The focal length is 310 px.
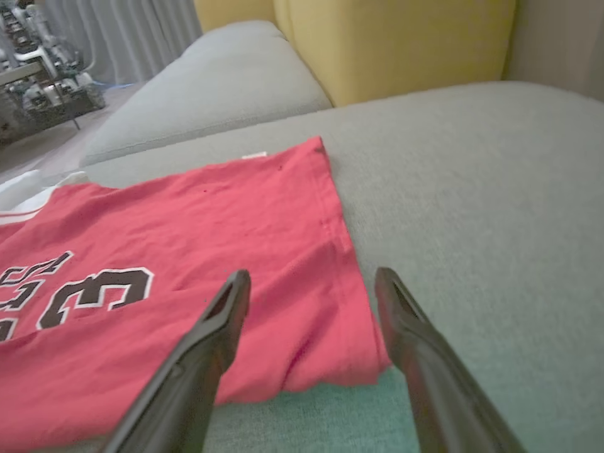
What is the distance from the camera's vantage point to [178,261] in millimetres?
219

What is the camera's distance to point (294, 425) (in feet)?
0.457

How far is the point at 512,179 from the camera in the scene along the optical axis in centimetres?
23.9

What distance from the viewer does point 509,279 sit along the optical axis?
0.172 m

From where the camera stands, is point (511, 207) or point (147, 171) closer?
point (511, 207)

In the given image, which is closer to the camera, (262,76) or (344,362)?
(344,362)

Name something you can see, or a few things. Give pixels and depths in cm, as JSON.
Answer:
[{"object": "yellow cushion", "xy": [407, 43], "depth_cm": 54.5}]

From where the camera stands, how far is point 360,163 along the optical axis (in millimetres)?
291

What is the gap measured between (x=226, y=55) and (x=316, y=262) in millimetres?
1153

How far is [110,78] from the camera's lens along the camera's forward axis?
344.2cm

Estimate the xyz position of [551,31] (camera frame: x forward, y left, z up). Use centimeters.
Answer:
(49.0, -39.3, 30.8)

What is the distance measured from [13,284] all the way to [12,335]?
5.6cm

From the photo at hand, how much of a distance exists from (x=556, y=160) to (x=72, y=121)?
311.5 cm

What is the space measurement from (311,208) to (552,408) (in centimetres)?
17.7

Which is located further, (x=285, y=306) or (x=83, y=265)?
(x=83, y=265)

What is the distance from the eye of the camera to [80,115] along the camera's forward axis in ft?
8.577

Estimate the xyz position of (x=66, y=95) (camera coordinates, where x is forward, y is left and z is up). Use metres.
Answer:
(2.530, 1.866, 1.034)

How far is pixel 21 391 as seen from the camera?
16.4 cm
